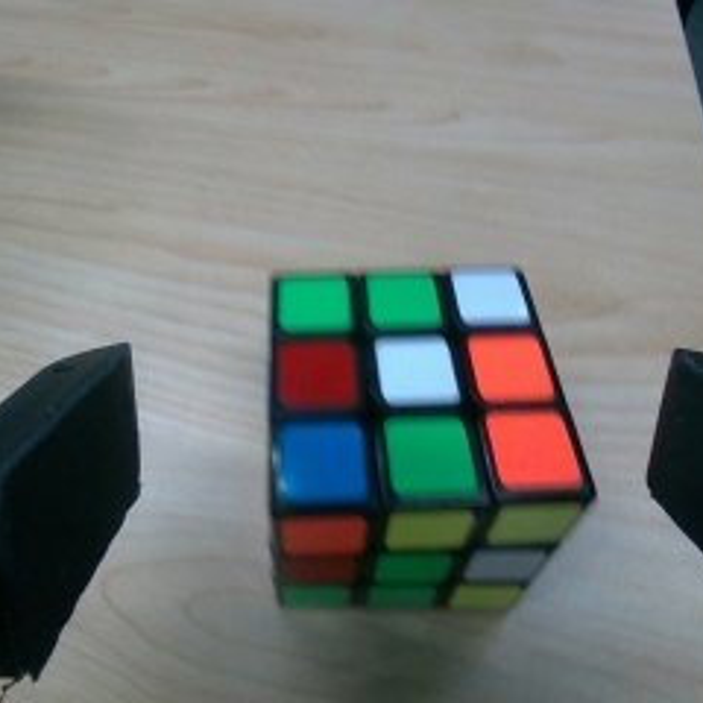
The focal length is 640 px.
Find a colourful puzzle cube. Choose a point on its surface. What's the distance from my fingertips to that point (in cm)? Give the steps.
Where the fingertips would meet: pixel (380, 388), depth ≈ 11.2 cm
Colourful puzzle cube: pixel (432, 487), depth ≈ 10.7 cm
Forward = object depth − fingertip depth = 10.7 − 11.2 = -0.5 cm
Right of the fingertips ≈ 0.8 cm
Down from the fingertips ≈ 1.6 cm
Straight-line distance = √(forward² + right² + down²) = √((-0.5)² + 0.8² + 1.6²) = 1.9 cm
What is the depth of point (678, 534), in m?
0.160
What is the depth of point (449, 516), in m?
0.109
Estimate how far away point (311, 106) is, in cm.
28.2
